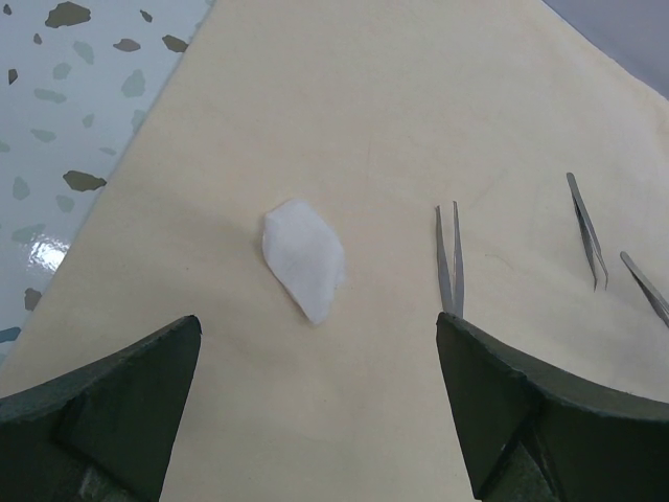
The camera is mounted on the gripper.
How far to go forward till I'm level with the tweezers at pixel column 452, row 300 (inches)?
3.7
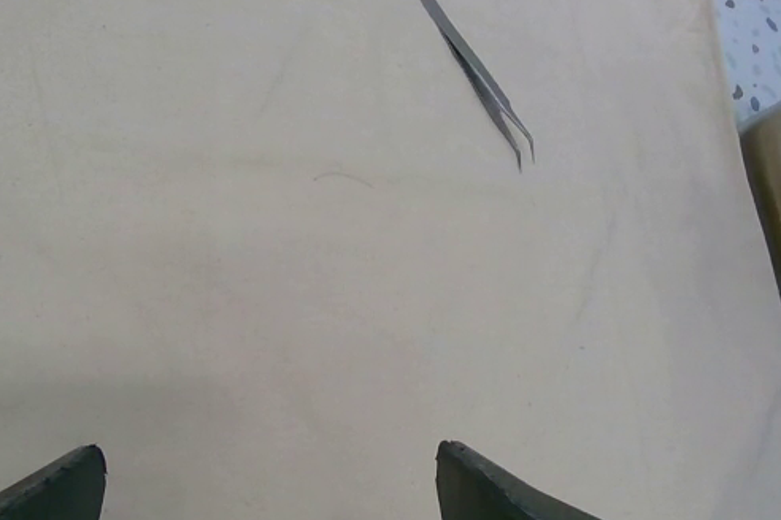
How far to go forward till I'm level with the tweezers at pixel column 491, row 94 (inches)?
10.7
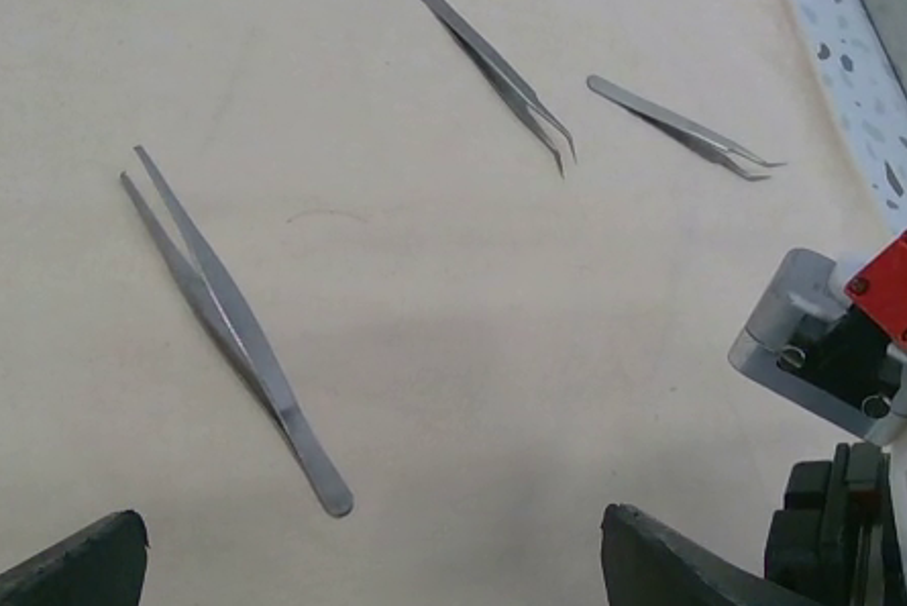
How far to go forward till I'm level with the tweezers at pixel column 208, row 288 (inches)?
4.8
